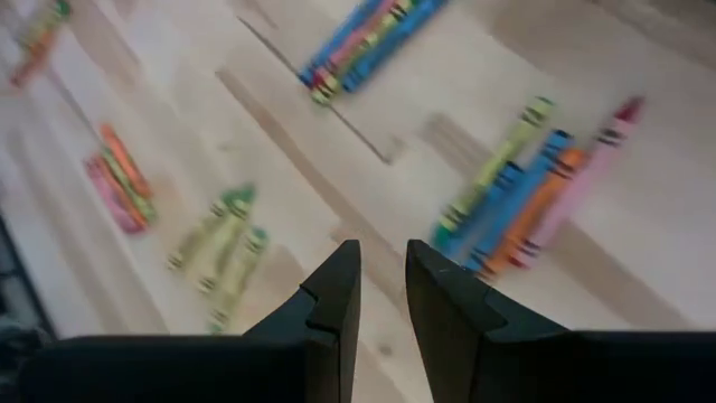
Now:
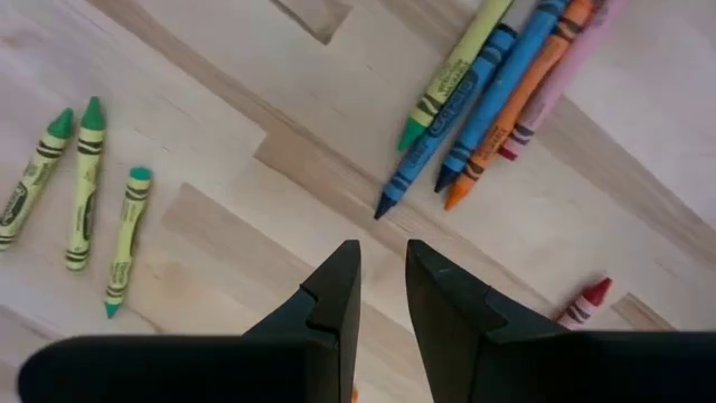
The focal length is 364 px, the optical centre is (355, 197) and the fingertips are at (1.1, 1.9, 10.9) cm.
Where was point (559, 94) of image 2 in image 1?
[563, 219]
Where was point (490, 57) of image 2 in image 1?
[501, 185]
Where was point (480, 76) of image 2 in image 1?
[493, 198]
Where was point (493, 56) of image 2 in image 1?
[503, 184]
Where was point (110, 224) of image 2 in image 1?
[234, 266]
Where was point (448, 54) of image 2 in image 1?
[470, 179]
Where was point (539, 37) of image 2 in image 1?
[539, 174]
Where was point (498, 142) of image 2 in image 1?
[506, 250]
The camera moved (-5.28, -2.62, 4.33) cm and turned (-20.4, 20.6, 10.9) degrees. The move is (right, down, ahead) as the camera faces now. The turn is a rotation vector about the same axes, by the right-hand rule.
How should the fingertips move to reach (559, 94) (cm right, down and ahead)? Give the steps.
In image 1: (563, 219)
Lens distortion: small
Corrected for the turn = (563, 219) rotated by (20.4, -20.6, -10.9) degrees = (408, 65)
Parallax in x = 408 - 559 = -151 px
Pixels from centre = 408 - 355 = 53 px
Depth = (focal length × move right - pixels from centre × move ahead) / parallax = (364 × (-5.28) - 53 × 4.33) / (-151) = (-1921.92 - 229.49) / (-151) = -2151.41 / (-151) = 14.2 cm
Right of the camera ≈ 8.1 cm
Down from the camera ≈ -4.1 cm
Offset = (right, down, depth) - fingertips = (8.1, -4.1, 14.2) - (1.1, 1.9, 10.9) = (7.0, -6.0, 3.3) cm
Between the fingers? no
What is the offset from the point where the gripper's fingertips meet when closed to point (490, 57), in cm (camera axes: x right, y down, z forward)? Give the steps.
In image 1: (501, 185)
Lens distortion: small
Corrected for the turn = (501, 185) rotated by (20.4, -20.6, -10.9) degrees = (351, 37)
Parallax in x = 351 - 490 = -139 px
Pixels from centre = 351 - 355 = -4 px
Depth = (focal length × move right - pixels from centre × move ahead) / parallax = (364 × (-5.28) - (-4) × 4.33) / (-139) = (-1921.92 - (-17.32)) / (-139) = -1904.6 / (-139) = 13.7 cm
Right of the camera = (x - centre x) × depth / focal length = (490 - 355) × 13.7 / 364 = 5.1 cm
Down from the camera = (y - centre y) × depth / focal length = (57 - 197) × 13.7 / 364 = -5.3 cm
Offset = (right, down, depth) - fingertips = (5.1, -5.3, 13.7) - (1.1, 1.9, 10.9) = (4.0, -7.2, 2.8) cm
Between the fingers? no
